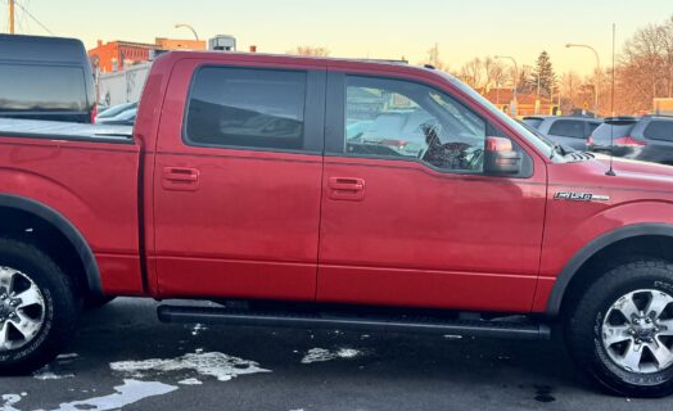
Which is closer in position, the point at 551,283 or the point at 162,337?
the point at 551,283

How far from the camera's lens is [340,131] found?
483 centimetres

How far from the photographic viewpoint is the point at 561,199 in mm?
4764

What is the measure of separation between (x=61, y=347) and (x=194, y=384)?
2.77ft

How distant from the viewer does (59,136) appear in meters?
4.76

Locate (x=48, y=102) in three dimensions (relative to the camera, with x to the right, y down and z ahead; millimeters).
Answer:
(-4018, -1442, 11348)

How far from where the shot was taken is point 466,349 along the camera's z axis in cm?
584

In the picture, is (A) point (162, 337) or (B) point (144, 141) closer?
(B) point (144, 141)

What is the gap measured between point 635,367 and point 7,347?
3686 mm

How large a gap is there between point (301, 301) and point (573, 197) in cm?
168

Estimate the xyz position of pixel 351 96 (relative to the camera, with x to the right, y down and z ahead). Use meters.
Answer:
(0.09, -0.64, 4.89)

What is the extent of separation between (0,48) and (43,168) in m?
7.16

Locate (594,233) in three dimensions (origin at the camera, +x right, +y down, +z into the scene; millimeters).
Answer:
(1470, 158, 4778)

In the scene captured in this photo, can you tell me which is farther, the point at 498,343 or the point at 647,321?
the point at 498,343

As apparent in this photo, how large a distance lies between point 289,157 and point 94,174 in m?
1.14

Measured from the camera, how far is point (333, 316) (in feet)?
15.8

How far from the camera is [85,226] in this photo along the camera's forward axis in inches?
188

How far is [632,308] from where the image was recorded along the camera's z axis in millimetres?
4835

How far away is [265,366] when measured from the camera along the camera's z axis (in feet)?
17.2

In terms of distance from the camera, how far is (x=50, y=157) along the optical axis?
474cm

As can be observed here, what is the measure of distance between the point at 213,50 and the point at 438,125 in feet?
4.71
